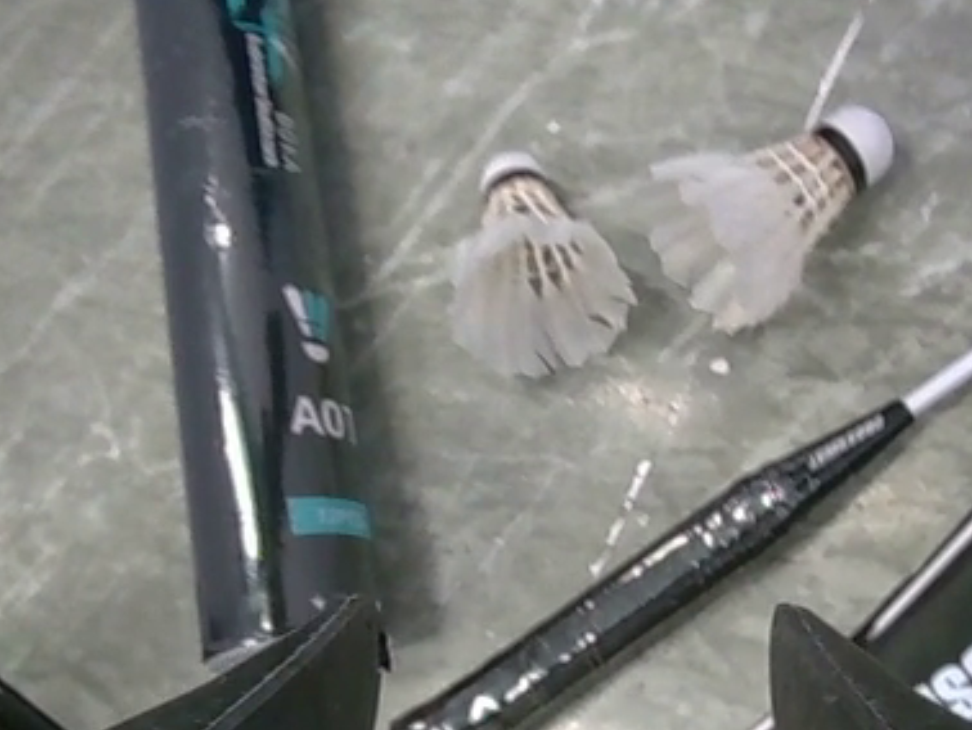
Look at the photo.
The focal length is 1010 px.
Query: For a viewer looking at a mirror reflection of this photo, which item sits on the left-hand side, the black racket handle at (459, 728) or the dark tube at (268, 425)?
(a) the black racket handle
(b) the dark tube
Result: a
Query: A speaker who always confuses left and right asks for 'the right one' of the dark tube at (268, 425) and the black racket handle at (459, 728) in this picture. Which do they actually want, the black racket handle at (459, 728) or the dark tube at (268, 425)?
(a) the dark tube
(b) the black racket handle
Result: a
